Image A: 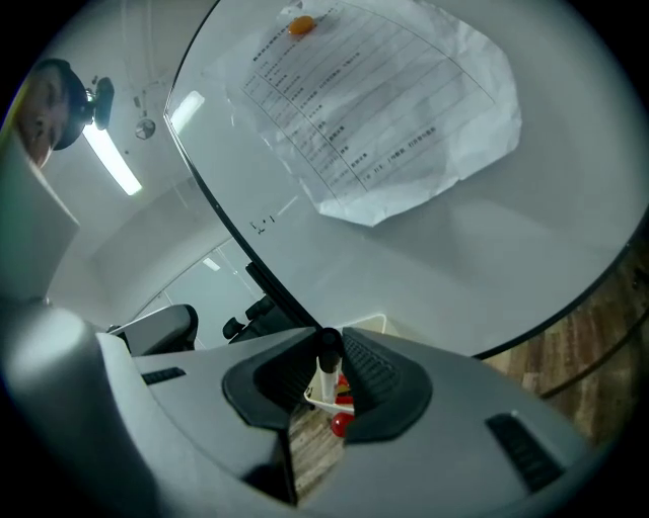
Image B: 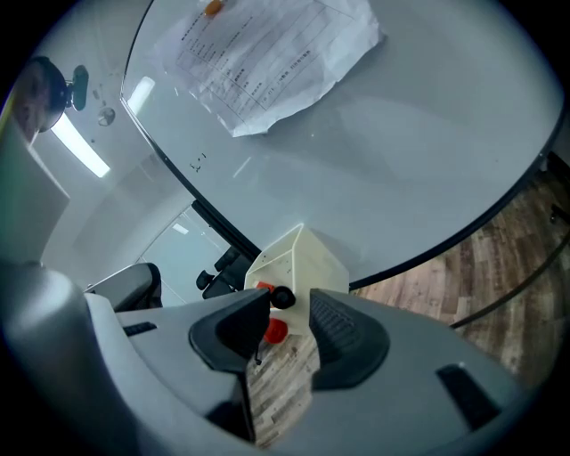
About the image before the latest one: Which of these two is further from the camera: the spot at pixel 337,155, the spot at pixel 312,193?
The spot at pixel 312,193

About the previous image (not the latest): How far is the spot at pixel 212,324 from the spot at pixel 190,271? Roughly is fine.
About 0.90 m

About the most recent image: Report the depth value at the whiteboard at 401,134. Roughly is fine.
About 0.09 m

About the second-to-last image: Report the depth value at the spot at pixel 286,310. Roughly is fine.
About 0.24 m

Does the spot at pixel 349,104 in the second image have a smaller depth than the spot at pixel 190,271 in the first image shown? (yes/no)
Yes

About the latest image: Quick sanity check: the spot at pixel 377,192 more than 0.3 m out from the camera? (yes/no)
No

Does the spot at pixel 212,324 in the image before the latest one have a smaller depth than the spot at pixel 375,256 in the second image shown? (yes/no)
No

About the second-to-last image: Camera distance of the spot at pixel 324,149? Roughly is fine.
About 0.13 m

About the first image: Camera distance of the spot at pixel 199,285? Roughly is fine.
About 1.95 m

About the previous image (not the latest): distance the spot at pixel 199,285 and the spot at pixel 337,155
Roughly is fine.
About 2.78 m

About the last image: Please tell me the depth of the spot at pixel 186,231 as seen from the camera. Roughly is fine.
About 2.10 m

